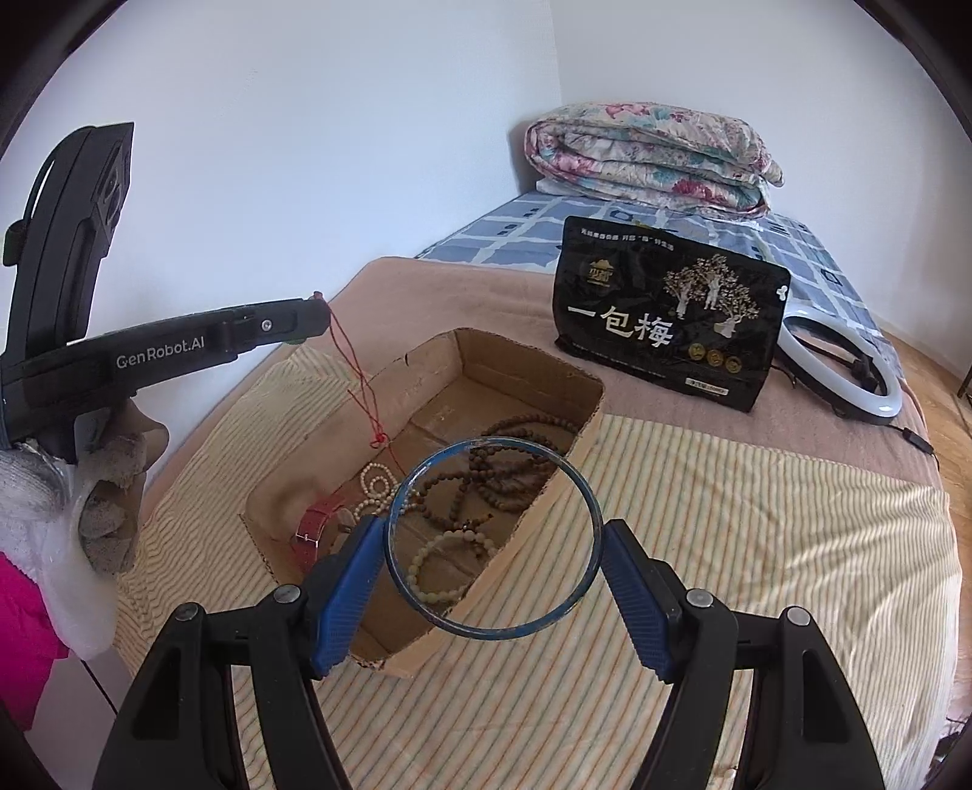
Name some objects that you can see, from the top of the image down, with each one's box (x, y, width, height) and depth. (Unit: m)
1. black snack bag: [553, 217, 237, 195]; 0.323 m
2. cardboard box: [244, 329, 359, 348]; 0.379 m
3. brown beaded necklace: [405, 413, 173, 118]; 0.287 m
4. beige beaded bracelet: [353, 462, 45, 61]; 0.292 m
5. red watch: [291, 492, 53, 82]; 0.214 m
6. beige beaded bracelet: [406, 531, 92, 73]; 0.234 m

